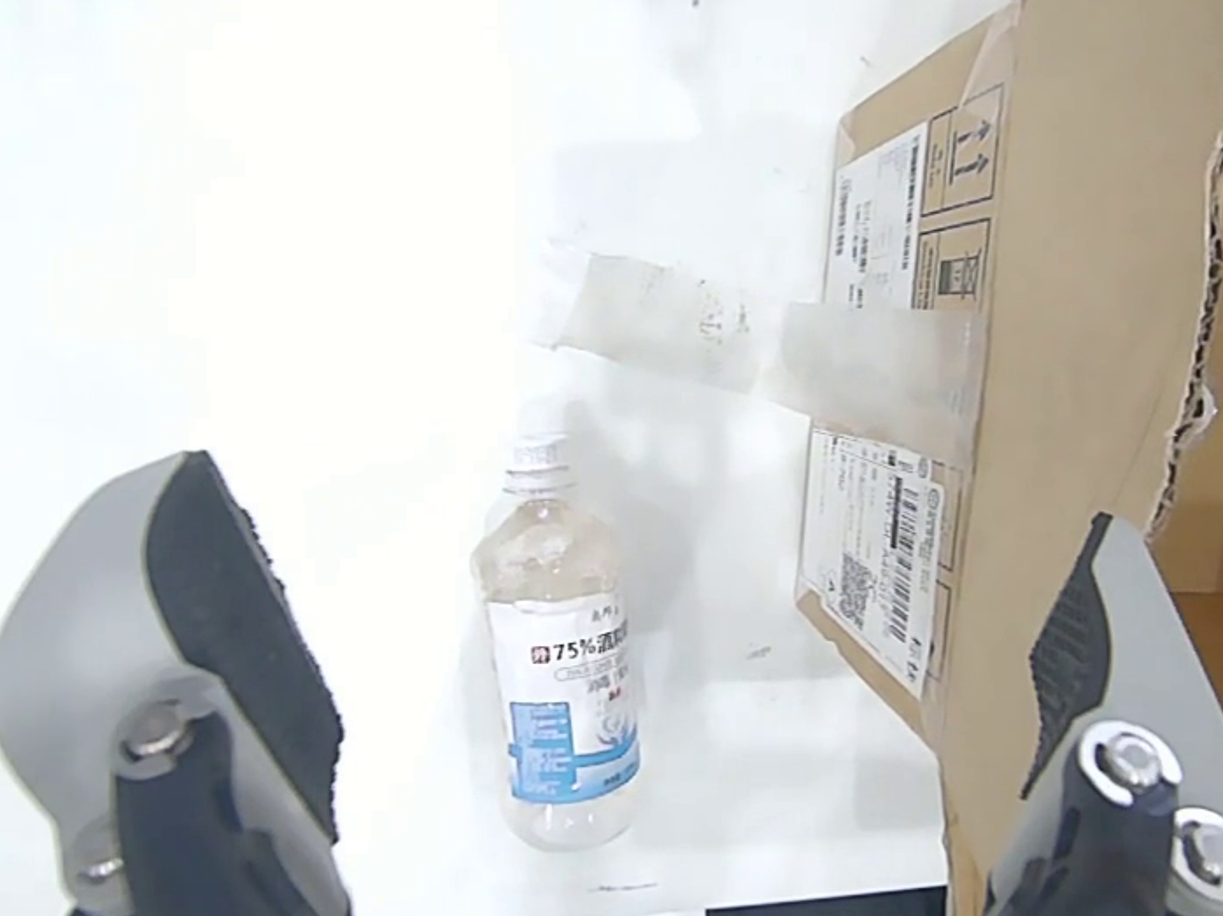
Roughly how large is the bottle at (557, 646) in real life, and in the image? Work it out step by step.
Physical size ≈ 19.8 cm
Opposite edges: (524, 411), (586, 846)
Apparent size = sqrt((586 - 524)^2 + (846 - 411)^2) = 439 px
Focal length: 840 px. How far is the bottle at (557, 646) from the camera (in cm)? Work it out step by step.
Depth = focal length * physical size / apparent size = 840 * 19.8 / 439 = 37.9 cm
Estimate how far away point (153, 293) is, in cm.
35.5
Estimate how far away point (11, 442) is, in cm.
35.7
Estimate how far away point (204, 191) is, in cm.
35.0
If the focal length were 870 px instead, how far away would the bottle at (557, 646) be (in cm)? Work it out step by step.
Depth = focal length * physical size / apparent size = 870 * 19.8 / 439 = 39.2 cm
